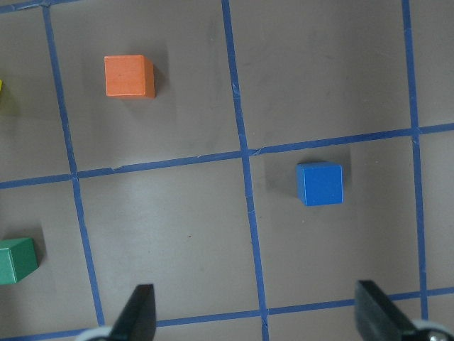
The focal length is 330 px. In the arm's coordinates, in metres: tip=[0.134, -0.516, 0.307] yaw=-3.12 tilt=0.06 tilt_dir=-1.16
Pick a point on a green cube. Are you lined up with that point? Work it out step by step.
Green cube: pixel (18, 257)
Going straight down, the gripper lands at: (242, 198)
Offset right in the picture: about -0.309 m
Offset up in the picture: about -0.071 m
Picture right, in the arm's axes = (cos(yaw), sin(yaw)) = (cos(-3.12), sin(-3.12)) = (-1.000, -0.022)
Picture up, in the arm's axes = (-sin(yaw), cos(yaw)) = (0.022, -1.000)
Move = offset right * picture right + offset up * picture up = -0.309 * (-1.000, -0.022) + (-0.071) * (0.022, -1.000) = (0.307, 0.078) m
Goal = tip + move = (0.134, -0.516) + (0.307, 0.078) = (0.441, -0.438) m
Length of the move = sqrt(0.307^2 + 0.078^2) = 0.317 m
Lined up (within 0.02 m)? 0.317 >= 0.02, so no
